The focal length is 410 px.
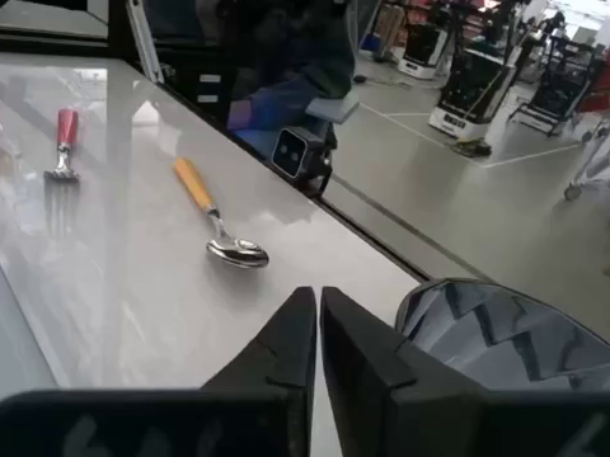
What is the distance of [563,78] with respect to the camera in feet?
10.959

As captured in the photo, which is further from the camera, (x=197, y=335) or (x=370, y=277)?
(x=370, y=277)

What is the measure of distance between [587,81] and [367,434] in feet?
13.013

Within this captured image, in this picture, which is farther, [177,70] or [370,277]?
[177,70]

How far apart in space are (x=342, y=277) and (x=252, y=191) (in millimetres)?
129

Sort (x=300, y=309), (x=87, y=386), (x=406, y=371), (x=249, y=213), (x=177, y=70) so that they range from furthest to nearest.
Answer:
(x=177, y=70) > (x=249, y=213) > (x=87, y=386) > (x=300, y=309) > (x=406, y=371)

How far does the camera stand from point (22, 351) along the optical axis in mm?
198

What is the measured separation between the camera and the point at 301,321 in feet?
0.269

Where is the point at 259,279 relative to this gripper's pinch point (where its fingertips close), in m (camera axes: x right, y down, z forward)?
(-0.037, 0.018, 0.192)

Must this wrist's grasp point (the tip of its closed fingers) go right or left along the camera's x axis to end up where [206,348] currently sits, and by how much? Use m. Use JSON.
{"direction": "left", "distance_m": 0.061}

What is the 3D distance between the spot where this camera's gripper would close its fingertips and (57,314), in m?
0.184

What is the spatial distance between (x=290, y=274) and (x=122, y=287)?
0.399 feet

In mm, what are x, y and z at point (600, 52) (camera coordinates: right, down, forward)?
(2174, -1300, 3160)

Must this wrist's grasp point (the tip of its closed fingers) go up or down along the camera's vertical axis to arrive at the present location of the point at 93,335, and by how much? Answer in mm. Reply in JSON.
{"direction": "down", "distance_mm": 39}

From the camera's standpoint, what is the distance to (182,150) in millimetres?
425

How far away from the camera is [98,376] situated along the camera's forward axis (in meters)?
0.202

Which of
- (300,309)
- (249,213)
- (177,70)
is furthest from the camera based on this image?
(177,70)

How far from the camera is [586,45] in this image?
3.228 m

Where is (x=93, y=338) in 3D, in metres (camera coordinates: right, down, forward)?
(-0.117, 0.060, 0.218)

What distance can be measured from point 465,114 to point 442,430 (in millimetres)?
3487

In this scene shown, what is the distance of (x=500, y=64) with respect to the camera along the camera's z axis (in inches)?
116.94

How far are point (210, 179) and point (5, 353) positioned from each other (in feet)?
0.775

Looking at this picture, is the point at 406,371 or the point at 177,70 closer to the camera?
the point at 406,371

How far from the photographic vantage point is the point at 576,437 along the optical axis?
0.037 metres

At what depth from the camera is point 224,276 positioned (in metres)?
0.293

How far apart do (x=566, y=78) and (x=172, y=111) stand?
3.725 meters

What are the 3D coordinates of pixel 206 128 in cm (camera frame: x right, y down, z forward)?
(-11.8, -11.9, 48.6)
